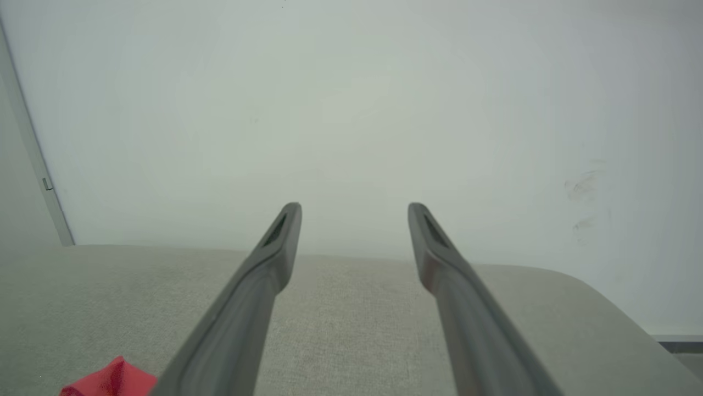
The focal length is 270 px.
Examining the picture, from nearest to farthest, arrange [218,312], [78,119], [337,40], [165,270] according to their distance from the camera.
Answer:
[218,312] → [165,270] → [337,40] → [78,119]

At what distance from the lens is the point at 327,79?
570 millimetres

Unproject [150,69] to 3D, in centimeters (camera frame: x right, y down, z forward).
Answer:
(-46.7, -29.6, 61.4)

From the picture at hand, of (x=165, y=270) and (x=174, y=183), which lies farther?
(x=174, y=183)

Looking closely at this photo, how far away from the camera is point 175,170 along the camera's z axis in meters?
0.683

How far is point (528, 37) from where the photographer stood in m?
0.500

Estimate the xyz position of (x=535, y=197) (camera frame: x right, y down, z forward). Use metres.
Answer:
(0.406, 0.004, 0.581)

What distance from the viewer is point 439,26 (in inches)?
20.29

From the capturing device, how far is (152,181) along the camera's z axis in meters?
0.701

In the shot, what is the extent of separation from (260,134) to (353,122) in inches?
8.66

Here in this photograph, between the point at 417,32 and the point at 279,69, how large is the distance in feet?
0.963

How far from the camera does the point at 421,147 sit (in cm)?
58.4

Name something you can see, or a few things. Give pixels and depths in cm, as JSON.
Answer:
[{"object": "white wall", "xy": [351, 110], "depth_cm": 58.1}]

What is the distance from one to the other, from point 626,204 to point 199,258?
0.892 meters

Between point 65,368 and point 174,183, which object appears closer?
point 65,368

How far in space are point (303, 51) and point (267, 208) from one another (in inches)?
14.48

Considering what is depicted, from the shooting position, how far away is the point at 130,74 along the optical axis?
62.3 cm

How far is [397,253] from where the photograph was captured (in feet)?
2.160
